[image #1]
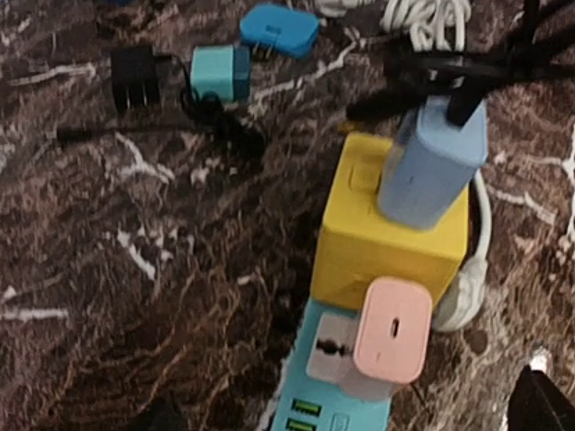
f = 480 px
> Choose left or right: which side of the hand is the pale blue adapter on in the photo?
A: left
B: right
B
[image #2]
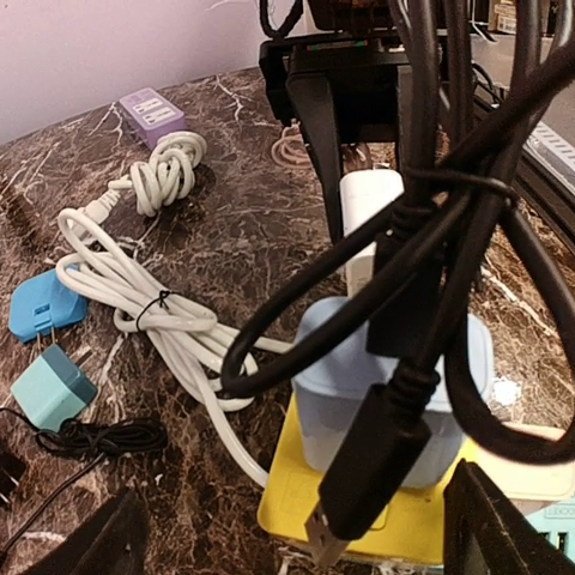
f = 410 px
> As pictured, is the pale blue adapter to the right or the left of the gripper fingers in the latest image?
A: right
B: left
B
